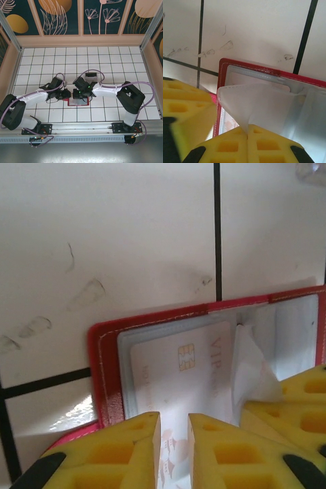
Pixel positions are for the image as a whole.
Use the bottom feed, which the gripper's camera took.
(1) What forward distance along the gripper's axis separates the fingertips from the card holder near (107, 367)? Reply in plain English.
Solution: Along the gripper's pointing direction, the card holder near (107, 367) lies ahead of the fingertips by 20 mm.
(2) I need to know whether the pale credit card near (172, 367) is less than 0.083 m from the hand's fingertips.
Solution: yes
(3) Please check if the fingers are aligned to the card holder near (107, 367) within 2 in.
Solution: yes
